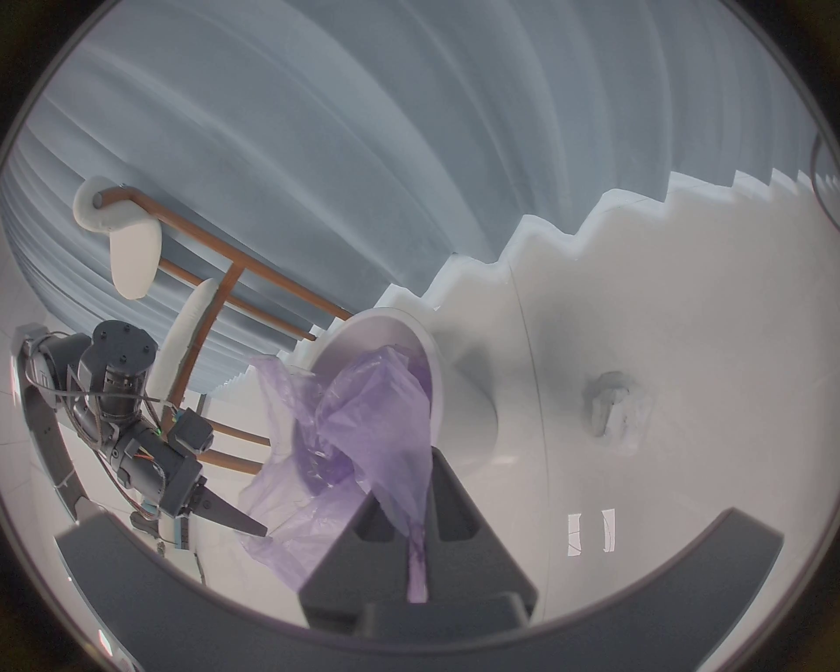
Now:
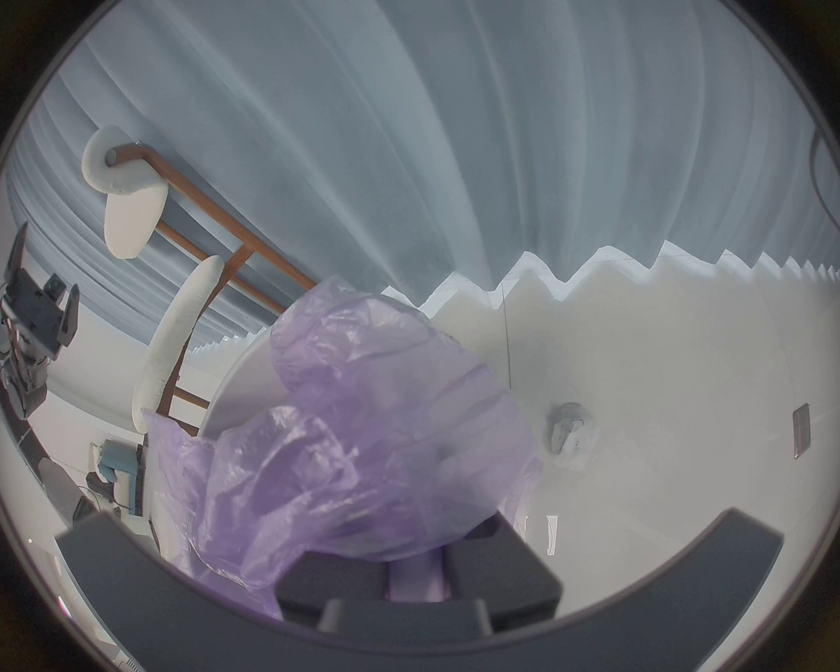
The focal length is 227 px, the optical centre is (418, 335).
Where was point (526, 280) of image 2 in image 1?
[532, 244]
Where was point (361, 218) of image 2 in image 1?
[337, 211]
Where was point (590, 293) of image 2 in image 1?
[606, 243]
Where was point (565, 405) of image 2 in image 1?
[603, 376]
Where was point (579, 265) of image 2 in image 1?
[584, 216]
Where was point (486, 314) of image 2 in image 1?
[495, 290]
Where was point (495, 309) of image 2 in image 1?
[504, 282]
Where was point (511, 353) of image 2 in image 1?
[529, 327]
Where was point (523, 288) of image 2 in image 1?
[529, 253]
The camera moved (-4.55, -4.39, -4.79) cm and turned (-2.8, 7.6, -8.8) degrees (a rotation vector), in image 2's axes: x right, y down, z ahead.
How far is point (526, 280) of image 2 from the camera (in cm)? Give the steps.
Same point in image 1: (532, 244)
Lens distortion: too large to triangulate
Depth by eye ≈ 49.6 cm
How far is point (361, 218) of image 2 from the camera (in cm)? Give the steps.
Same point in image 1: (337, 211)
Lens distortion: too large to triangulate
Depth by eye ≈ 35.5 cm
